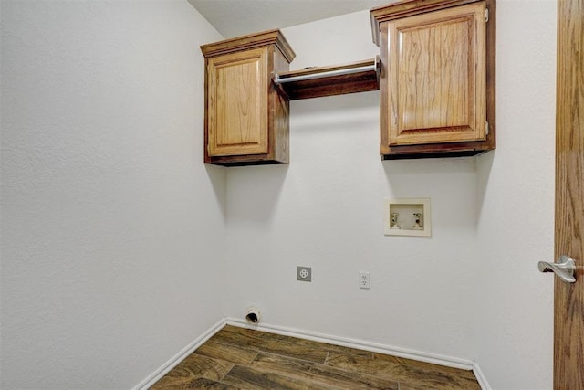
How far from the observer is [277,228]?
2.02 metres

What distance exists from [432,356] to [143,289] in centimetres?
176

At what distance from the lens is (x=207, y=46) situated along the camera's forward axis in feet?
5.97

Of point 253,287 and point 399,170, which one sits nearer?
point 399,170

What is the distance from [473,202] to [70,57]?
2161 mm

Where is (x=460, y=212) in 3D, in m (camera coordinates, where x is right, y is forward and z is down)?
(1.03, 1.62, 0.11)

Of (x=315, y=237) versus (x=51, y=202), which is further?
(x=315, y=237)

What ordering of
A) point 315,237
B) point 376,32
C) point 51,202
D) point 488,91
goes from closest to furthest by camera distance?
point 51,202 < point 488,91 < point 376,32 < point 315,237

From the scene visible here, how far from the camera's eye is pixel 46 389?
39.7 inches

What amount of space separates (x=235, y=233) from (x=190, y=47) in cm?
136

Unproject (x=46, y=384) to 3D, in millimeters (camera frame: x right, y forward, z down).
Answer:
(-940, 1009, 726)

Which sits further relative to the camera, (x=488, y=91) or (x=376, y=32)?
(x=376, y=32)

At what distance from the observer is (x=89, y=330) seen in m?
1.16

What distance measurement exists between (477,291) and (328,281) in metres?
0.90

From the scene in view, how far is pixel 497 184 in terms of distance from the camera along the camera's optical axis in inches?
49.8

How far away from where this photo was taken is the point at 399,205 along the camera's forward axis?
1753mm

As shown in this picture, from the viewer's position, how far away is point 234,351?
1765mm

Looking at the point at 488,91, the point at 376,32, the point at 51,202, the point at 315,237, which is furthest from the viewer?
the point at 315,237

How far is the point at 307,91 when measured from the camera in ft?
6.20

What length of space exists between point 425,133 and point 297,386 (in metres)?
1.53

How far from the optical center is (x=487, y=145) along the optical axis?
4.28 feet

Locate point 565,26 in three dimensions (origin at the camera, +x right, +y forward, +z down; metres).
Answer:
(0.69, 0.67, -0.42)

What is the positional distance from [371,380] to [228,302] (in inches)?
46.4
